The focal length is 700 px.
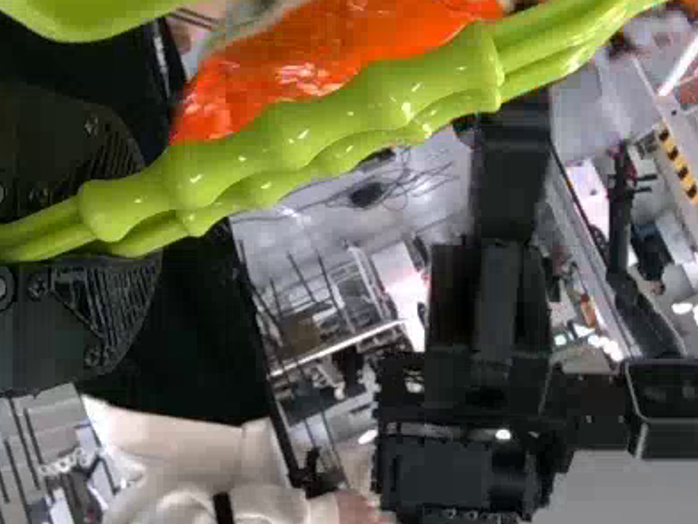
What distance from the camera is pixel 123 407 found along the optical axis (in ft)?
4.483

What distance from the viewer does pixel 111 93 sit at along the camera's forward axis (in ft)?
4.083

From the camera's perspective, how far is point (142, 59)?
123.8cm

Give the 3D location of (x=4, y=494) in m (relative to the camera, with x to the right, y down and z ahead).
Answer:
(-2.960, 2.004, 6.249)

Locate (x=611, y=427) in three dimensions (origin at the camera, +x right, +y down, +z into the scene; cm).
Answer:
(12.7, 8.0, 33.2)

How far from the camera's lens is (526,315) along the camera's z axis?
294 mm

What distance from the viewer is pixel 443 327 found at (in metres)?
0.300

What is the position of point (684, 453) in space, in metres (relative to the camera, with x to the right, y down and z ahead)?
(0.158, 0.091, 0.321)

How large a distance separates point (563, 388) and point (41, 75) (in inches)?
45.88

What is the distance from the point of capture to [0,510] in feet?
20.505

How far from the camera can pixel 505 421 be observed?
1.109 ft

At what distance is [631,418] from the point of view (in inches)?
12.91

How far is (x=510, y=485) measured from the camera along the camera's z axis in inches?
14.42
